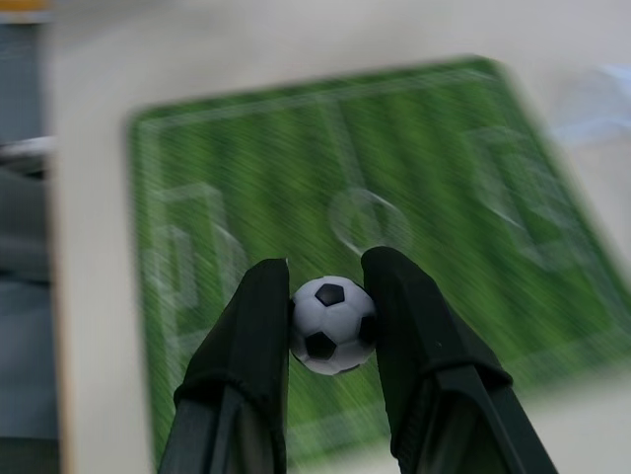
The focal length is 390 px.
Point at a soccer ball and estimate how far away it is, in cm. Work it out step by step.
Pixel: (332, 322)
Edge pixels: (331, 375), (335, 277)
Apparent size = sqrt((335 - 331)^2 + (375 - 277)^2) = 98 px
Real size ≈ 2.1 cm
Depth = focal length * real size / apparent size = 390 * 2.1 / 98 = 8.4 cm
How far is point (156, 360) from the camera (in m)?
0.17
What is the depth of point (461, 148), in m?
0.22
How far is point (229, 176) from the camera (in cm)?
21.1
